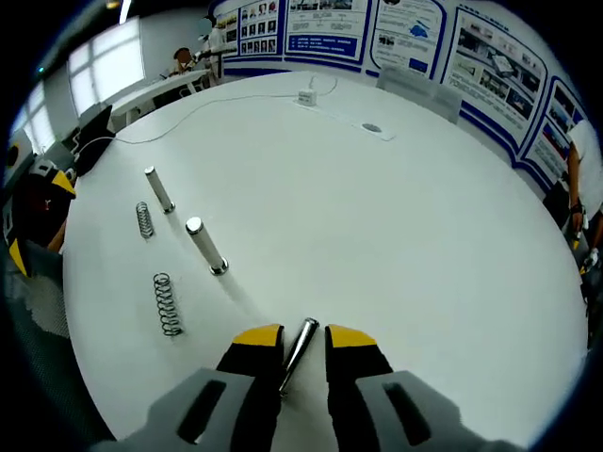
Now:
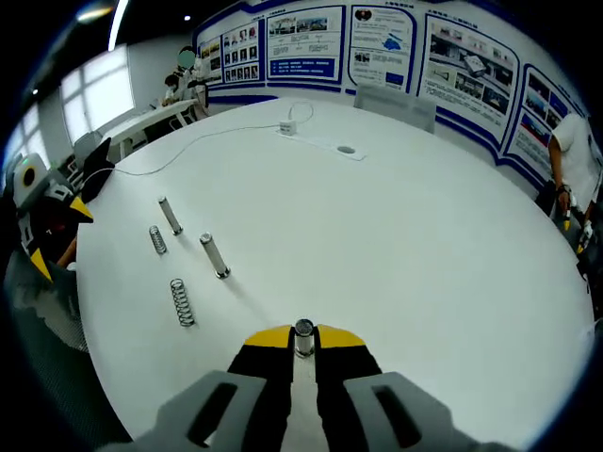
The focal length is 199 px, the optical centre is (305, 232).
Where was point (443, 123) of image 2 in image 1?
[464, 117]
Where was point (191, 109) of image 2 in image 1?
[204, 79]
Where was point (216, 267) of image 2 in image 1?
[209, 261]
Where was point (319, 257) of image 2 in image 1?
[341, 256]
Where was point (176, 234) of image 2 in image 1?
[167, 212]
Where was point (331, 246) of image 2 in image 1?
[355, 242]
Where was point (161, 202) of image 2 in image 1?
[148, 174]
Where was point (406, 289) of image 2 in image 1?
[436, 303]
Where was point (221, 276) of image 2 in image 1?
[216, 272]
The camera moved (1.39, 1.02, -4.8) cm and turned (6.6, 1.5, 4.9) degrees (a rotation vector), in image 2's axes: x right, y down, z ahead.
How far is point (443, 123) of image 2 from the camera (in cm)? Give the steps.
In image 1: (464, 117)
Lens distortion: too large to triangulate
Depth by eye ≈ 133.9 cm
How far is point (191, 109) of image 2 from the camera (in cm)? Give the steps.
In image 1: (204, 79)
Lens distortion: too large to triangulate
Depth by eye ≈ 176.5 cm
